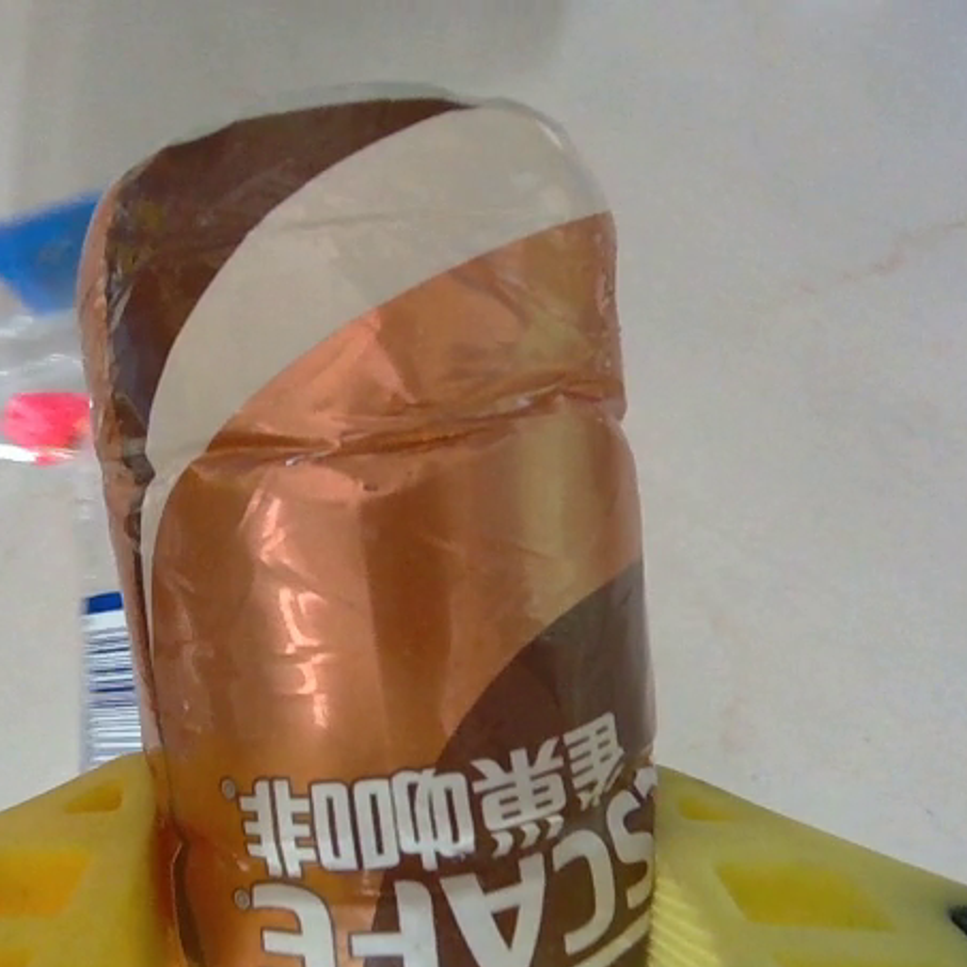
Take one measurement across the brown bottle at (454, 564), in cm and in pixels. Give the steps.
Actual size ≈ 4.6 cm
Endpoints: (125, 595), (639, 548)
Size in the image = sqrt((639 - 125)^2 + (595 - 548)^2) = 516 px
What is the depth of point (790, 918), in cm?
7.2
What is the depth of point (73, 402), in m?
0.20
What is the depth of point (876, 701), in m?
0.18
